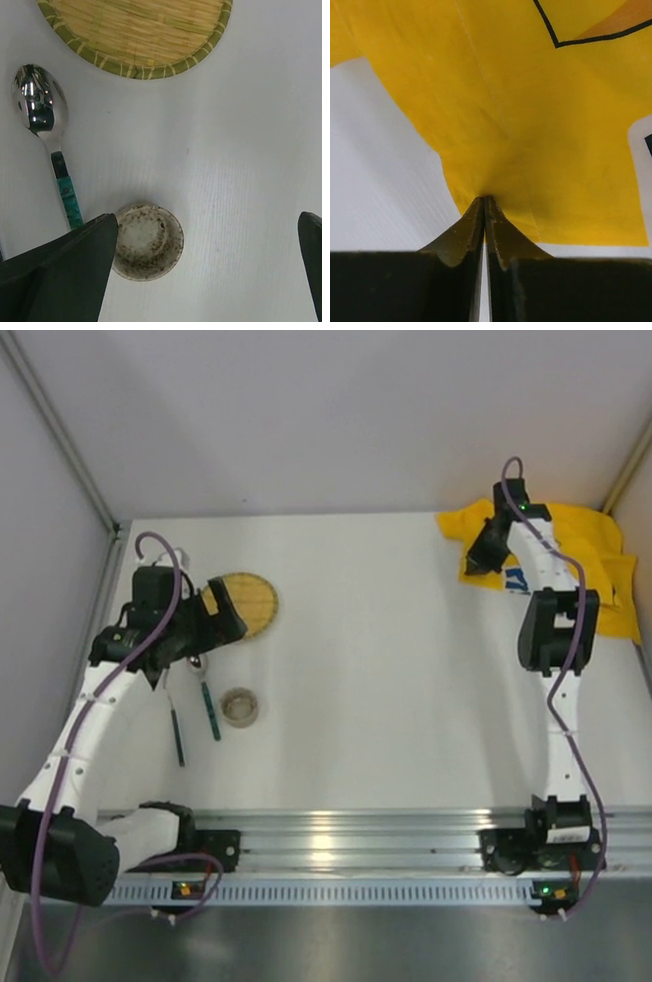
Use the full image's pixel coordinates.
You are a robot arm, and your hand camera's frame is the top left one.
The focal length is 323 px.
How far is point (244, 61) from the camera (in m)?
0.339
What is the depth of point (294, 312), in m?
0.403
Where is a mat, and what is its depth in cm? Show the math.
Pixel: (134, 23)
Edge pixels: (54, 30), (224, 30)
Apparent span = 224 − 54 = 170 px
True span ≈ 15.3 cm
Distance from the camera = focal length × true span ÷ apparent span = 323 × 15.3 ÷ 170 = 29.1 cm
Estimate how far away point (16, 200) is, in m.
0.285
